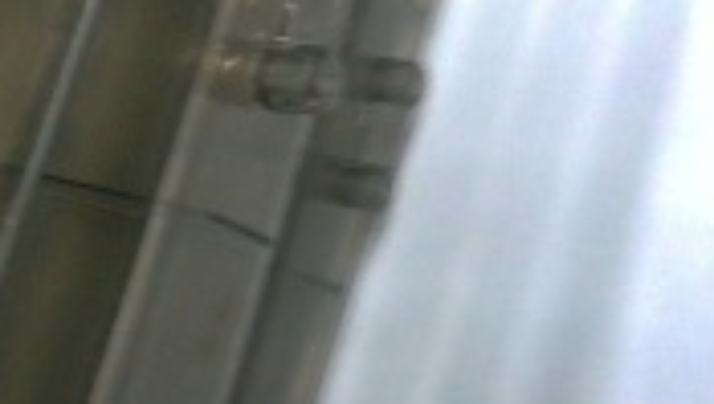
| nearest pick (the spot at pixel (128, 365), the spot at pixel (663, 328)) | The spot at pixel (128, 365). |
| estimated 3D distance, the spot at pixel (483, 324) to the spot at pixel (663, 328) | 3.8 cm. |
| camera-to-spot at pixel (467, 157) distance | 21.5 cm. |
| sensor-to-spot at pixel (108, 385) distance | 15.1 cm. |
